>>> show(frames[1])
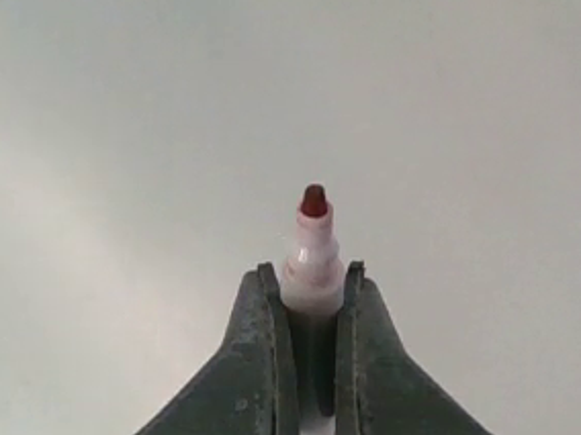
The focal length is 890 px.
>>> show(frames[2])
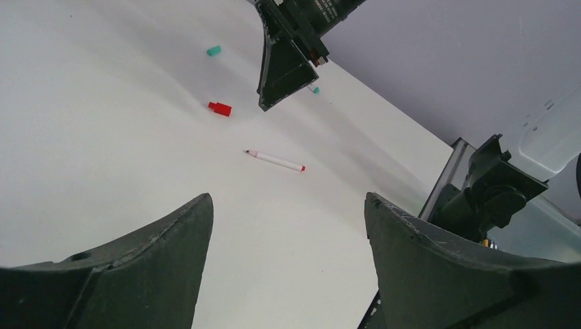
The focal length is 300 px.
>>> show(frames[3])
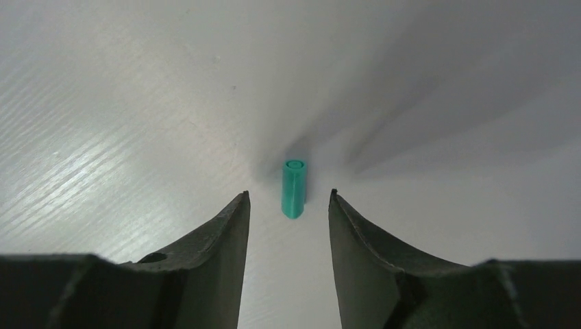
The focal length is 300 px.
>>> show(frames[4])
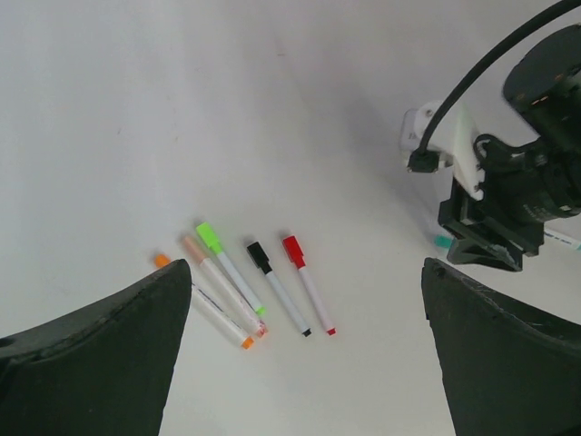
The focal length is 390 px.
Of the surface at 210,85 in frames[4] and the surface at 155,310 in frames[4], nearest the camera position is the surface at 155,310 in frames[4].
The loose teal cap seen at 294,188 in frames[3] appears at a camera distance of 15.6 cm.
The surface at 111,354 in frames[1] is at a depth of 30.3 cm.
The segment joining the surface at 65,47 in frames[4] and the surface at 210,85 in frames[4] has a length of 17.4 cm.
